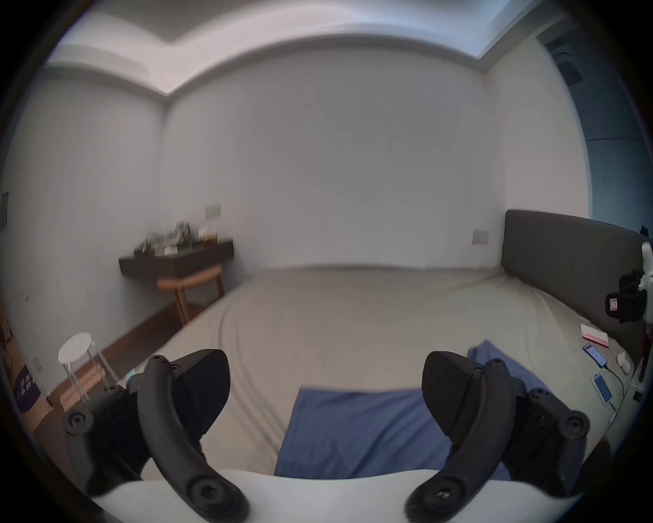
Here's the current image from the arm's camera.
Input: What's the distance to the dark shelf @ <176, 261> from the camera position?
Output: About 914mm from the camera.
Input: what is distance between the wooden chair @ <191, 286> and the dark shelf @ <176, 261>
Output: Best guess: 195mm.
Input: Pick the farther one: the wooden chair @ <191, 286> or point <389, 104>.
Output: That's point <389, 104>.
Input: So how far away from us is point <369, 429> in this picture?
Output: Roughly 304mm.
Input: What is the distance between point <290, 135> and point <423, 351>, measured point to point?
Output: About 1518mm apart.
Input: Estimate the distance between the camera and point <249, 237>.
Output: The camera is 1457mm from point <249, 237>.
Input: Identify whichever of point <241, 187> and point <367, 411> lies farther from the camera.
Output: Point <241, 187>, I'd say.
